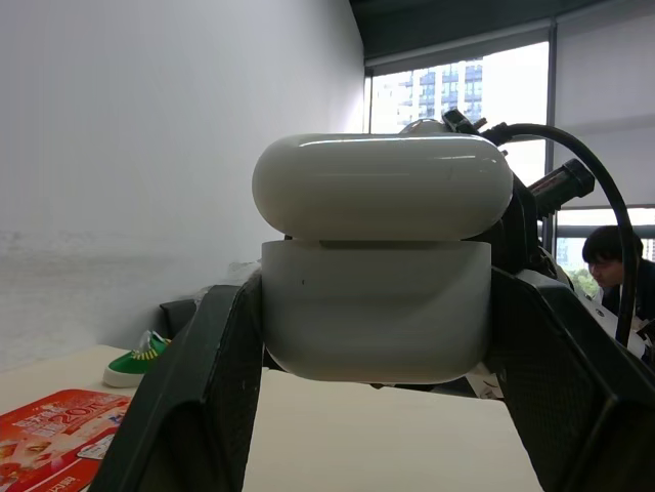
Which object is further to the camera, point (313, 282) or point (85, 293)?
point (85, 293)

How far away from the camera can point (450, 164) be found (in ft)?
0.25

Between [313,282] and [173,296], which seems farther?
[173,296]

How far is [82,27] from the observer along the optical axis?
85.2cm

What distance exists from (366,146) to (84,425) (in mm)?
562

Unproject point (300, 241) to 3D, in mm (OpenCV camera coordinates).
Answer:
(-5, -1, 87)

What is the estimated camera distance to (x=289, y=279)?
0.09 m

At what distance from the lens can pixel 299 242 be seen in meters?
0.09

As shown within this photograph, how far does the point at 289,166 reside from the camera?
7.7 centimetres

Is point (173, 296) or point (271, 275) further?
point (173, 296)

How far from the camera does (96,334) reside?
868 millimetres

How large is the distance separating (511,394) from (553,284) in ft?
0.08

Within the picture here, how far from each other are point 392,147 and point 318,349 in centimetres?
4.4

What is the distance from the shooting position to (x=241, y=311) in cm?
8.0

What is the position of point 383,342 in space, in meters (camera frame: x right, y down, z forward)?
(0.012, 0.020, 0.085)

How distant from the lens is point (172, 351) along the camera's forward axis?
65 mm

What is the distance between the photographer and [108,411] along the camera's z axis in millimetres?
531

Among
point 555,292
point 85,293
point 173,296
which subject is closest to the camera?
point 555,292

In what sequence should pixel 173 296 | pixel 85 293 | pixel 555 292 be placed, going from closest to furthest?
1. pixel 555 292
2. pixel 85 293
3. pixel 173 296

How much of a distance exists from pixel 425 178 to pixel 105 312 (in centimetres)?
97.5

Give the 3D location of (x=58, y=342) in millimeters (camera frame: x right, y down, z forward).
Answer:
(-523, 189, 787)
